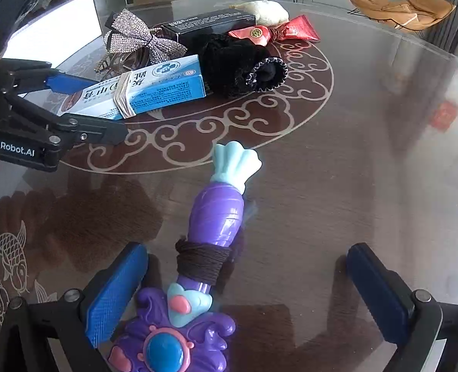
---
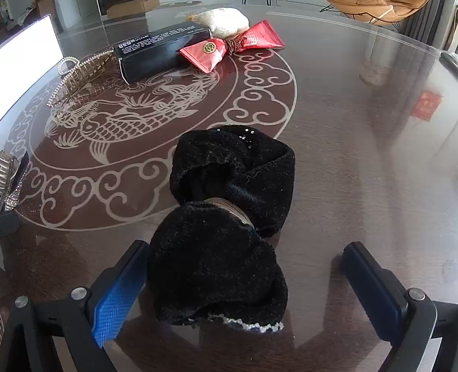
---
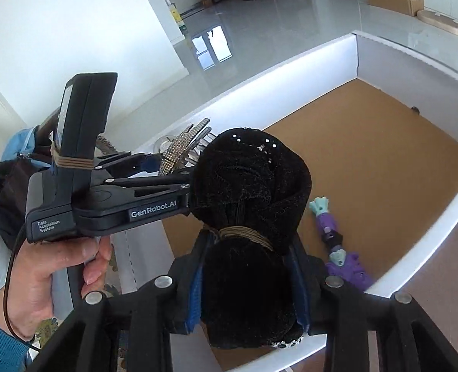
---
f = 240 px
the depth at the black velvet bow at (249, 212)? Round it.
Roughly 0.11 meters from the viewpoint.
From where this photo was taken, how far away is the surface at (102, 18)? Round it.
The surface at (102, 18) sits about 1.29 meters away.
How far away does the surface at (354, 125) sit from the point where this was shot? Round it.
Depth: 0.32 meters.
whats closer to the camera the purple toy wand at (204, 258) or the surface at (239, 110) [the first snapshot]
Should be the purple toy wand at (204, 258).
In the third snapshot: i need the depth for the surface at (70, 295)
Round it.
Looks like 0.16 meters.
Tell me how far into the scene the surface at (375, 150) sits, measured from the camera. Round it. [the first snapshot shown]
0.15 meters or so.
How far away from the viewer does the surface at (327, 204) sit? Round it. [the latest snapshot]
Its depth is about 0.25 meters.
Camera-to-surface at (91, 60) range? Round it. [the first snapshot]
Roughly 0.28 meters from the viewpoint.
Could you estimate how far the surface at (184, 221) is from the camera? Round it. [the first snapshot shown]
I'd say 0.13 meters.
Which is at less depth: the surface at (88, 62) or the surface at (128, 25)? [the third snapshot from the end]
Should be the surface at (128, 25).
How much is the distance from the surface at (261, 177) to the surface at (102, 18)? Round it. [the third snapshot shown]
Just about 2.01 meters.
